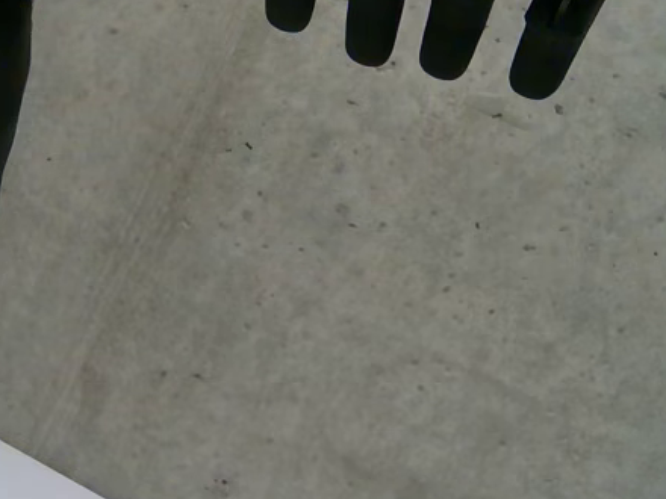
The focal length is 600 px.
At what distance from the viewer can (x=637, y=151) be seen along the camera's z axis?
0.659 m

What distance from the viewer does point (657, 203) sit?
25.71 inches

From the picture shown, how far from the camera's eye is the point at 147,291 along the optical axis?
2.158ft

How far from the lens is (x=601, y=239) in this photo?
0.651 meters

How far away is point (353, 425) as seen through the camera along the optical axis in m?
0.639

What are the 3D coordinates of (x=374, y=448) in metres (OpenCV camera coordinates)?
(0.043, 0.211, 0.636)

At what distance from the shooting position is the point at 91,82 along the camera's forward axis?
683mm

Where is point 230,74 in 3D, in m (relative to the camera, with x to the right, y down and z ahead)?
(-0.118, -0.201, 0.680)

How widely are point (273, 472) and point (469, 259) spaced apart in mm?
311

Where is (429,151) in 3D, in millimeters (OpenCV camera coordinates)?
(103, -106, 665)

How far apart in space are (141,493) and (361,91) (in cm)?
50.9

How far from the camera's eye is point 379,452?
0.635m

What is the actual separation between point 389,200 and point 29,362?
1.475 feet

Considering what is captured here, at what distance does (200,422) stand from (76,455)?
15.0cm

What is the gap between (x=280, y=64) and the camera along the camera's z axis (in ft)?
2.230

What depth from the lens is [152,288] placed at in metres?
0.658

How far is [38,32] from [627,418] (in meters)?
0.789

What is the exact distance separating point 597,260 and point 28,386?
0.640 metres
